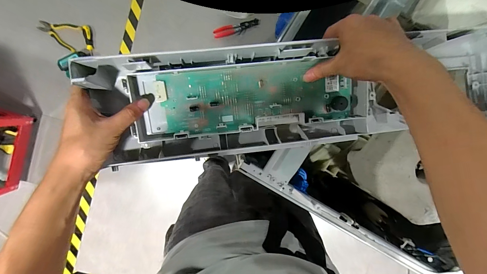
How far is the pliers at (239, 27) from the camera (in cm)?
112.6
